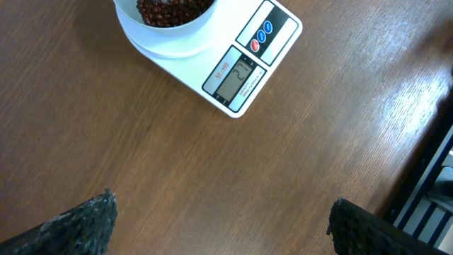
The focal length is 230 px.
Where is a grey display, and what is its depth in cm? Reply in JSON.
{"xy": [236, 78], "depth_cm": 29.1}
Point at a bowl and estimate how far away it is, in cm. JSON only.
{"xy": [185, 30], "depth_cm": 25.2}
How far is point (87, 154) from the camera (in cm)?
30.8
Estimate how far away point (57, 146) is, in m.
0.31
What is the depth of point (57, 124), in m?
0.31
